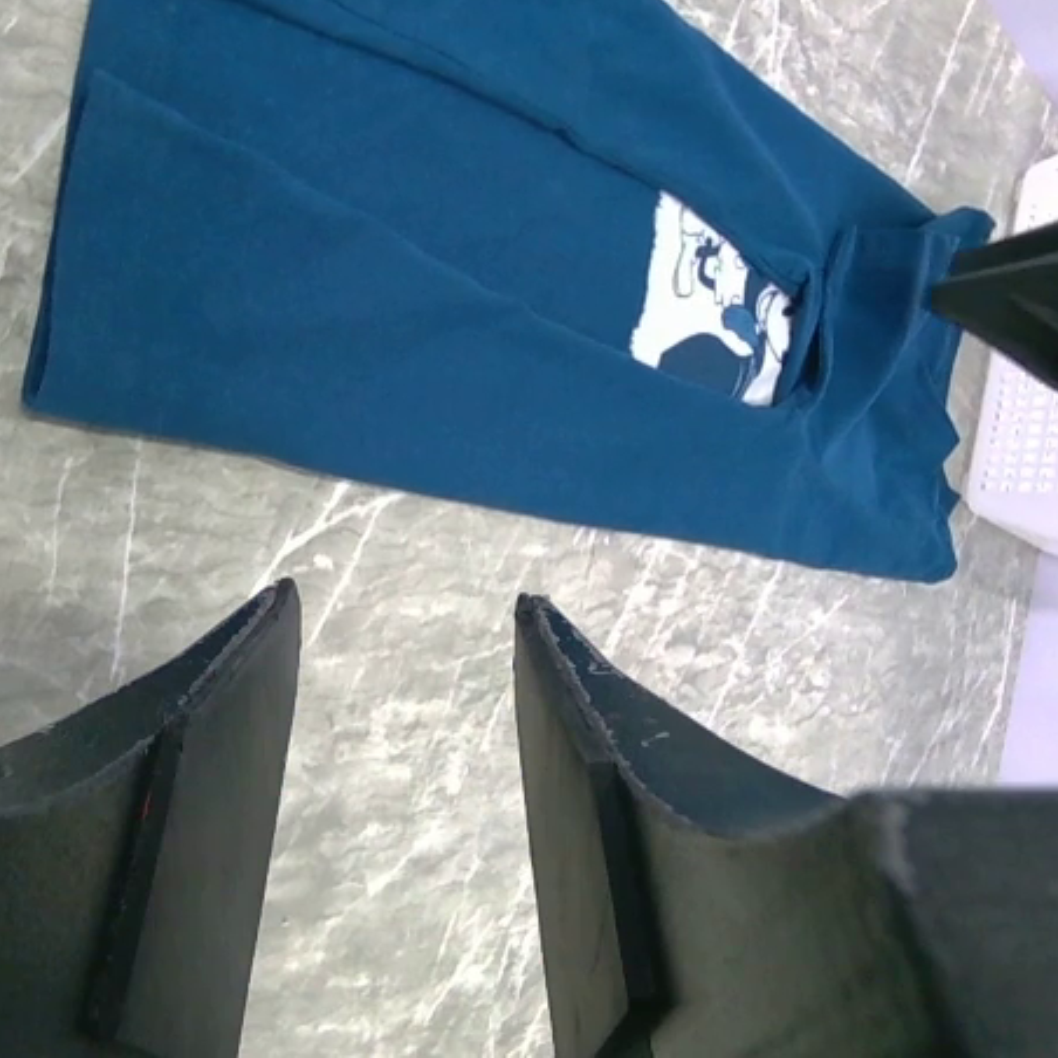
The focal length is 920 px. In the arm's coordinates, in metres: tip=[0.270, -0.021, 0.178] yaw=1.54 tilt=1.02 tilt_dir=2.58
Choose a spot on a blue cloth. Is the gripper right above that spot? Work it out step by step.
Blue cloth: pixel (368, 162)
Where the gripper would land: (71, 530)
Error right in the picture ≈ 0.103 m
Error up in the picture ≈ 0.130 m
Picture right, in the arm's axes = (cos(yaw), sin(yaw)) = (cos(1.54), sin(1.54)) = (0.031, 1.000)
Picture up, in the arm's axes = (-sin(yaw), cos(yaw)) = (-1.000, 0.031)
Move = error right × picture right + error up × picture up = 0.103 × (0.031, 1.000) + 0.130 × (-1.000, 0.031) = (-0.127, 0.107) m
Goal = tip + move = (0.270, -0.021) + (-0.127, 0.107) = (0.143, 0.086) m
Distance to move = √((-0.127)² + 0.107²) = 0.166 m
Lined up (within 0.02 m)? 0.166 ≥ 0.02, so no
